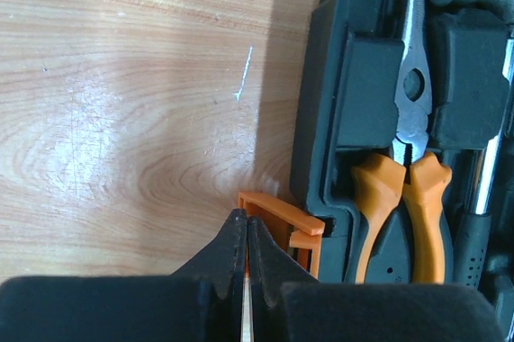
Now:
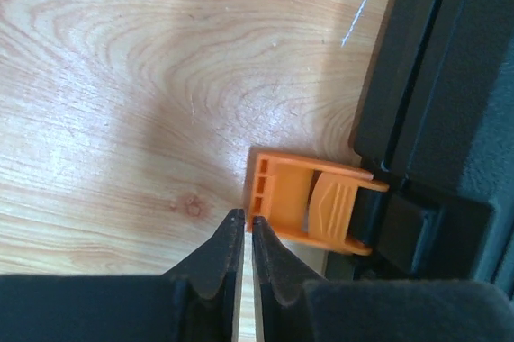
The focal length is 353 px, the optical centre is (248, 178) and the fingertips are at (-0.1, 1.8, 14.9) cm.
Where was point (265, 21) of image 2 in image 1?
[147, 96]
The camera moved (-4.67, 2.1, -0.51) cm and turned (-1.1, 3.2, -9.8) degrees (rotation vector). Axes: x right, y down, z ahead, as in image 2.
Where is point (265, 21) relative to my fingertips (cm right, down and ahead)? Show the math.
In image 1: (147, 96)
Lens distortion: small
With the camera's turn undone = (147, 96) rotated by (1.1, -3.2, 9.8) degrees = (141, 69)
Shift in x = 141 - 265 = -124 px
Pixels from centre = 141 - 248 = -107 px
Depth = (focal length * move right - pixels from centre * move ahead) / shift = (353 * (-4.67) - (-107) * (-0.51)) / (-124) = (-1648.51 - 54.57) / (-124) = -1703.08 / (-124) = 13.7 cm
Right of the camera = (x - centre x) * depth / focal length = (265 - 248) * 13.7 / 353 = 0.7 cm
Down from the camera = (y - centre y) * depth / focal length = (21 - 178) * 13.7 / 353 = -6.1 cm
From the fingertips = (right, down, depth) - fingertips = (0.7, -6.1, 13.7) - (-0.1, 1.8, 14.9) = (0.8, -7.9, -1.2) cm
Between the fingers? no
